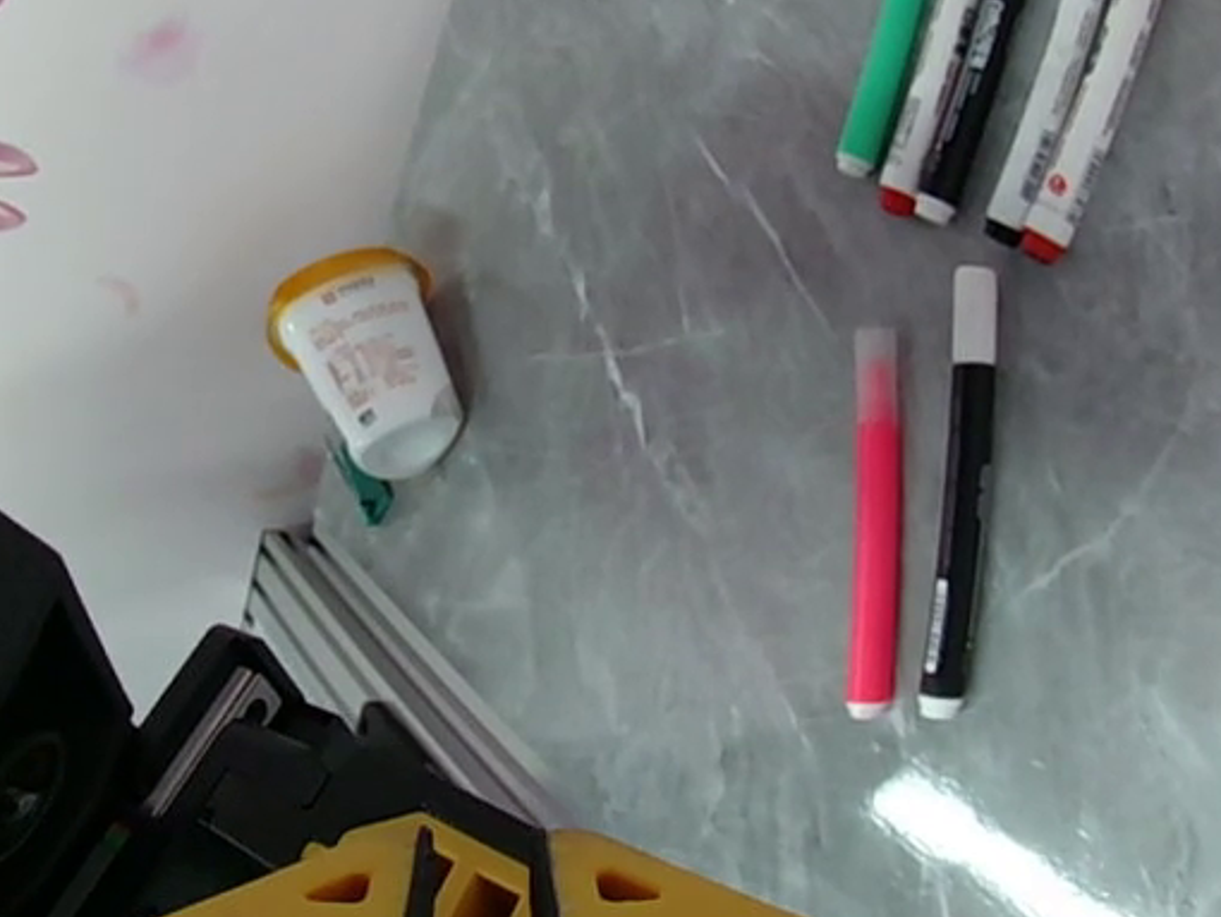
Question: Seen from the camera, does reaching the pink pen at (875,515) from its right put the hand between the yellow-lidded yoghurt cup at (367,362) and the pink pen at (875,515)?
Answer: No

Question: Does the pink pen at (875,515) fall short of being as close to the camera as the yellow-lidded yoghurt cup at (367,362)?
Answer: No

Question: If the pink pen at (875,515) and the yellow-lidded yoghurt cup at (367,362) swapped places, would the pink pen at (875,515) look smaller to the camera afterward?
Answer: Yes

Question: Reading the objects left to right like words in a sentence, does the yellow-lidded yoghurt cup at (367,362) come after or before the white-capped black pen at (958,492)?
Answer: Before

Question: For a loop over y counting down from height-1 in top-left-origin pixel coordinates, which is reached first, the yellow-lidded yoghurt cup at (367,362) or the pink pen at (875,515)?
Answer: The pink pen

